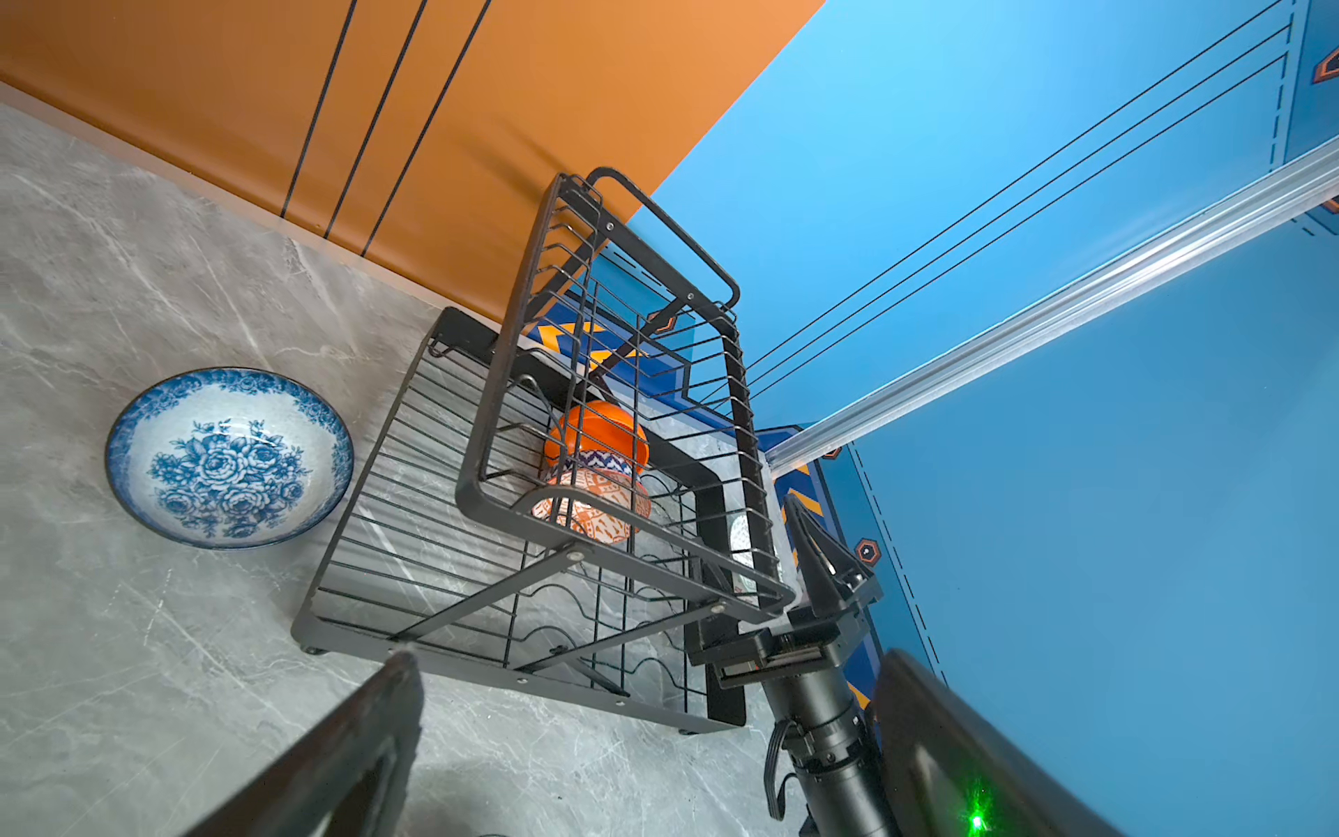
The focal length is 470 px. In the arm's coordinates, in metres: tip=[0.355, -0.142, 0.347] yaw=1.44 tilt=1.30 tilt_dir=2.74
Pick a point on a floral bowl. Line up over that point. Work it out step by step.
Floral bowl: pixel (230, 448)
Spot straight below the gripper: (247, 802)
Gap right in the image ≈ -0.099 m
Gap up in the image ≈ 0.180 m
Image right, in the arm's axes = (cos(yaw), sin(yaw)) = (cos(1.44), sin(1.44)) = (0.130, 0.991)
Image up, in the arm's axes = (-sin(yaw), cos(yaw)) = (-0.991, 0.130)
Move = gap right × image right + gap up × image up = -0.099 × (0.130, 0.991) + 0.180 × (-0.991, 0.130) = (-0.191, -0.075) m
Target = tip + move = (0.355, -0.142) + (-0.191, -0.075) = (0.164, -0.217) m
Length of the move = √((-0.191)² + (-0.075)²) = 0.205 m
Lined up before the move (within 0.02 m)? 0.205 ≥ 0.02, so no
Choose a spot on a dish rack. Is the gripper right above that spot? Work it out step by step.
Dish rack: pixel (462, 570)
Spot straight below the gripper: (247, 802)
Gap right in the image ≈ 0.088 m
Gap up in the image ≈ 0.155 m
Image right, in the arm's axes = (cos(yaw), sin(yaw)) = (cos(1.44), sin(1.44)) = (0.130, 0.991)
Image up, in the arm's axes = (-sin(yaw), cos(yaw)) = (-0.991, 0.130)
Move = gap right × image right + gap up × image up = 0.088 × (0.130, 0.991) + 0.155 × (-0.991, 0.130) = (-0.142, 0.107) m
Target = tip + move = (0.355, -0.142) + (-0.142, 0.107) = (0.213, -0.035) m
Length of the move = √((-0.142)² + 0.107²) = 0.178 m
Lined up (within 0.02 m)? 0.178 ≥ 0.02, so no
